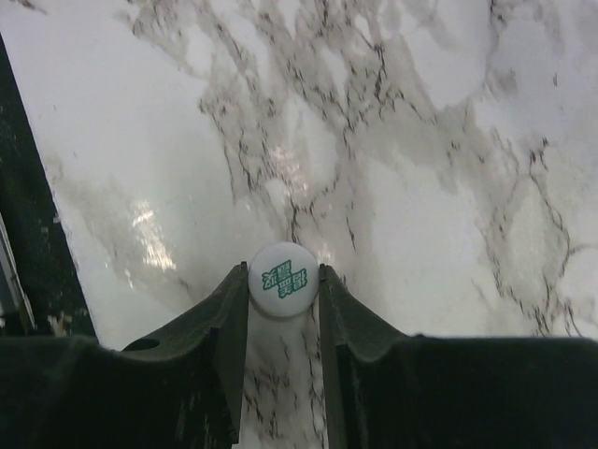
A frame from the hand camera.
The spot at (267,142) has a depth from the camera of 0.16 meters.
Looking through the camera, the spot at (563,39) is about 0.18 meters away.
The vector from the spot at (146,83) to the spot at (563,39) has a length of 0.21 meters.
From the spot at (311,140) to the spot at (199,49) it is 0.07 meters.
